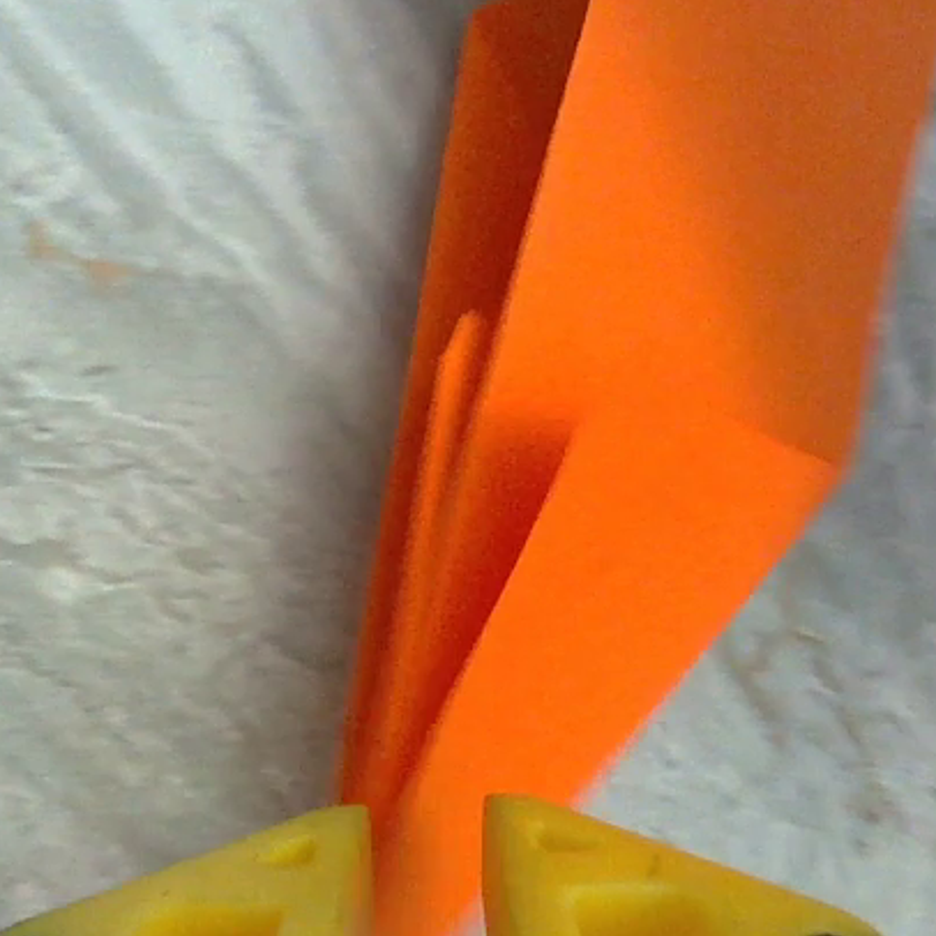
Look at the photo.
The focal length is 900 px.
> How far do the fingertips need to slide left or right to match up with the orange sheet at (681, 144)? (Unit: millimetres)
right: 36 millimetres
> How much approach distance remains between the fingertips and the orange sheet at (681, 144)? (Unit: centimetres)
6.6 centimetres
